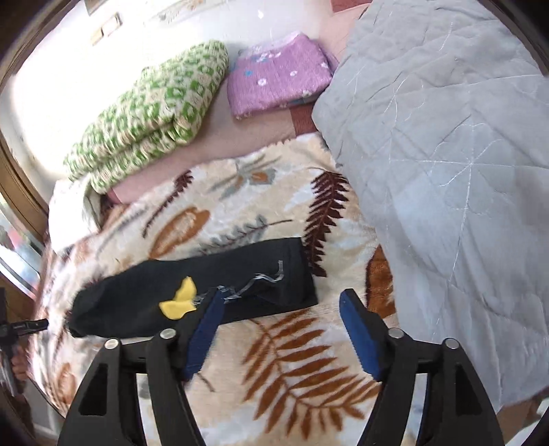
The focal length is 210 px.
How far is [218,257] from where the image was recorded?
28.7 centimetres

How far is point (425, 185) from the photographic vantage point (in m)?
0.146

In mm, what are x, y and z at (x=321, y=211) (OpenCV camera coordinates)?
(65, -39, 328)

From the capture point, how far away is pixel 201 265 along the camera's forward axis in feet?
0.960

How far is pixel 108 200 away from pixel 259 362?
0.769 metres

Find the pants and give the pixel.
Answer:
(203,288)

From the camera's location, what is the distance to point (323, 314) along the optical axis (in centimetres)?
22.8

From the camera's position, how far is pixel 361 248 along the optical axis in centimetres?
26.8

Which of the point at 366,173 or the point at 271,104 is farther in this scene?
the point at 271,104

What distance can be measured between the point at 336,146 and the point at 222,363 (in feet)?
1.206

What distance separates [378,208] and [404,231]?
0.052m

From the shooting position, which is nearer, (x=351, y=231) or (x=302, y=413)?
(x=302, y=413)

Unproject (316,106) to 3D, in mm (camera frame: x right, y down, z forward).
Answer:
(80, -285, 395)

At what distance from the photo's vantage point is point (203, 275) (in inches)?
11.10

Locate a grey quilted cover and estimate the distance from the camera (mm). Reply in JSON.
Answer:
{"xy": [446, 154], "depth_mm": 125}

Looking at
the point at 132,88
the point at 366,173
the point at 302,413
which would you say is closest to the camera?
the point at 302,413

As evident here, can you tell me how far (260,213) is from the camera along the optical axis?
1.175 feet

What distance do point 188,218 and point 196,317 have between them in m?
0.376

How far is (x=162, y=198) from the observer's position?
0.516 m
